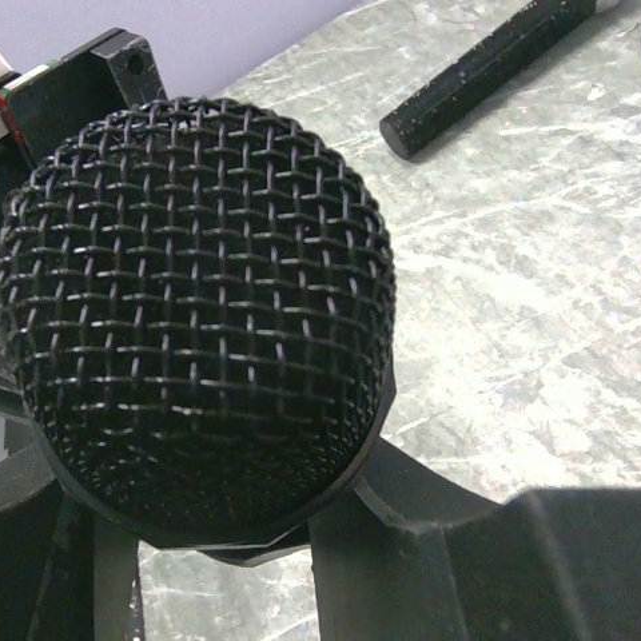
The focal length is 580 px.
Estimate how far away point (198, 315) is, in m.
0.065
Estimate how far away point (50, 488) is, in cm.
7.8
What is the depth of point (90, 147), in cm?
7.2
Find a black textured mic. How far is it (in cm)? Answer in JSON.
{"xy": [198, 281], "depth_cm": 6.6}
